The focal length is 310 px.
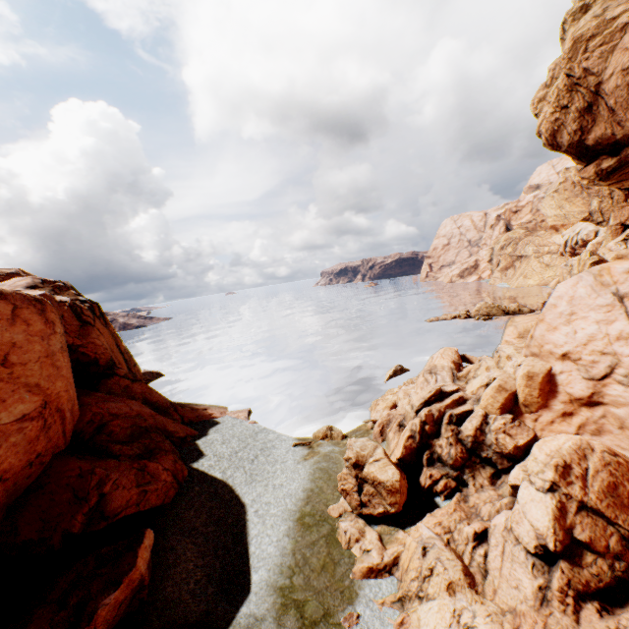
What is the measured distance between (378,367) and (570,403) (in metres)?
25.0

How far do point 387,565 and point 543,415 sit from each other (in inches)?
361

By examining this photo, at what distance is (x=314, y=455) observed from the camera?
810 inches

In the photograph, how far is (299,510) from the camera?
1537 centimetres

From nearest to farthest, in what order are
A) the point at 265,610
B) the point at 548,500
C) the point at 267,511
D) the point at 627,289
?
the point at 548,500
the point at 265,610
the point at 627,289
the point at 267,511

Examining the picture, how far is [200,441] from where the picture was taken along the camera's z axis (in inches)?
882

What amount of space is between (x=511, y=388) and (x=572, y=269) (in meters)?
71.1

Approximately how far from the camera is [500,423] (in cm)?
1457

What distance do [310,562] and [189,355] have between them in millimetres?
55478

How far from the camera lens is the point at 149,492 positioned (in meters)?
15.3

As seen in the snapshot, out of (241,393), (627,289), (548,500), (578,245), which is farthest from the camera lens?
(578,245)

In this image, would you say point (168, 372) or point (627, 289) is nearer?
point (627, 289)

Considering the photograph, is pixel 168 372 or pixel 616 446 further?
pixel 168 372

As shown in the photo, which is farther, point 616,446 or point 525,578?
point 616,446

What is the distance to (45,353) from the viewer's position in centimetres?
1697

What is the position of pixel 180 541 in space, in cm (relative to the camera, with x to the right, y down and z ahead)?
(-570, 963, 1337)

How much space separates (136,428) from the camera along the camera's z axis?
1884cm

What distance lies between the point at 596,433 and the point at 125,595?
17388 mm

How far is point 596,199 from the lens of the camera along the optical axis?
7056cm

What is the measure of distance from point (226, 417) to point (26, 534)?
680 inches

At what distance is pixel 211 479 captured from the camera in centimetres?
1786

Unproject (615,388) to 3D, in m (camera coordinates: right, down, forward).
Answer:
(11.49, 2.83, 12.00)

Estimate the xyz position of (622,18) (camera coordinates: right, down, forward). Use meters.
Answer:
(28.53, -27.44, 29.12)
